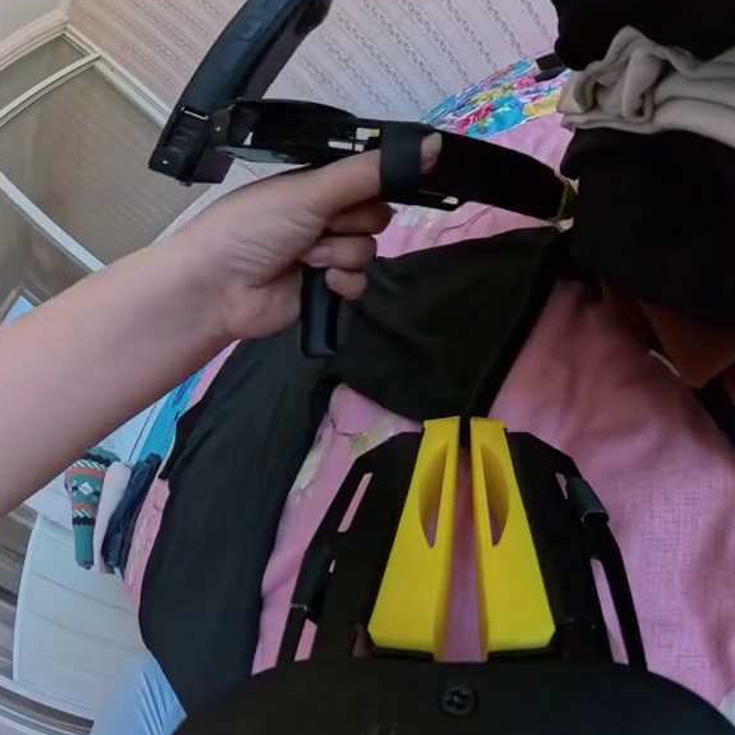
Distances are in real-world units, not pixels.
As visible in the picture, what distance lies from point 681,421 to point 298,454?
29.4 centimetres

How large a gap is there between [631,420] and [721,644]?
0.339ft

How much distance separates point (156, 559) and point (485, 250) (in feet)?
2.22

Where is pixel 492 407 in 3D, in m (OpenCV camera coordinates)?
(0.070, 0.022, 0.191)

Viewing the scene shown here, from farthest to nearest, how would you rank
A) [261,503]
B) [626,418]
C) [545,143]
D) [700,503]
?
[545,143] → [261,503] → [626,418] → [700,503]

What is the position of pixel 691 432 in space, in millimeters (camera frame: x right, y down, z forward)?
(132, 23, 103)

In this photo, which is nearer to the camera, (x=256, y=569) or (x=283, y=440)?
(x=256, y=569)

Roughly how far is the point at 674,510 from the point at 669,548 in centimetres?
1.6

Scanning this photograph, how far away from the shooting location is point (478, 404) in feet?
0.63

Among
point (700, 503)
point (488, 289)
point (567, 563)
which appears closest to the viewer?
point (567, 563)

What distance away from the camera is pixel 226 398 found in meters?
0.63

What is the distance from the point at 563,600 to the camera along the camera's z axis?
50mm

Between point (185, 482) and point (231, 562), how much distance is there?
314mm

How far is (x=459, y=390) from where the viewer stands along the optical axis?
0.21 metres

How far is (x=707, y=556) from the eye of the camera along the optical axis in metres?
0.07

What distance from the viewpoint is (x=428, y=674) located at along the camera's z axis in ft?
0.13

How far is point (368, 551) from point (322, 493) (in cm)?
20.1

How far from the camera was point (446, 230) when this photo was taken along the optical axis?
0.37 meters

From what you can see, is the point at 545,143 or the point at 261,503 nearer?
the point at 261,503

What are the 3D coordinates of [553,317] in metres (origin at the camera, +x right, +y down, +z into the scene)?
(0.111, -0.034, 0.196)

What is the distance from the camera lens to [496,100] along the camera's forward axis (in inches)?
30.04

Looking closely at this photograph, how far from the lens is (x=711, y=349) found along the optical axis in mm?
73

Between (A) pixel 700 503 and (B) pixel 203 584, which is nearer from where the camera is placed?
(A) pixel 700 503
